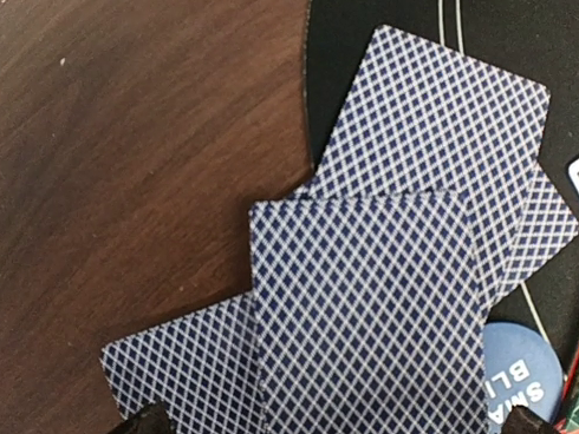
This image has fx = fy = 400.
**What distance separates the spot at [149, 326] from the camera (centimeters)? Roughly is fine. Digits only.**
13

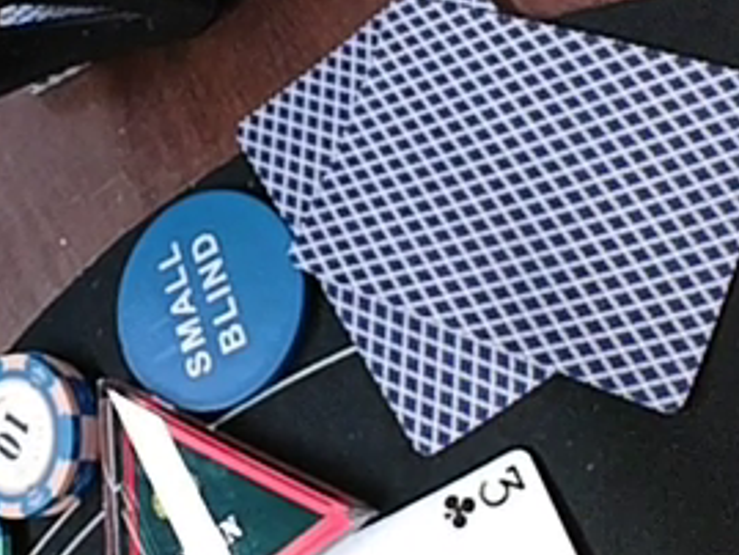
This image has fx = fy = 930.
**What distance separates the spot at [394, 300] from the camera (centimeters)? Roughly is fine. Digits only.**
18

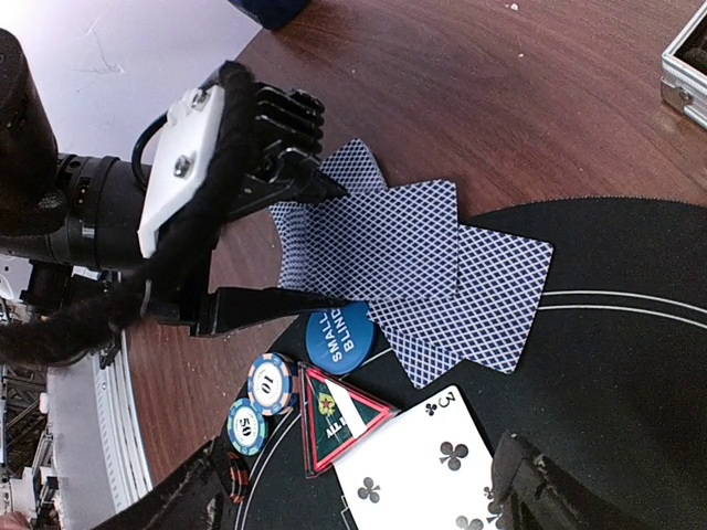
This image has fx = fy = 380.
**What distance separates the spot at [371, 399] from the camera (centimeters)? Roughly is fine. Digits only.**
18

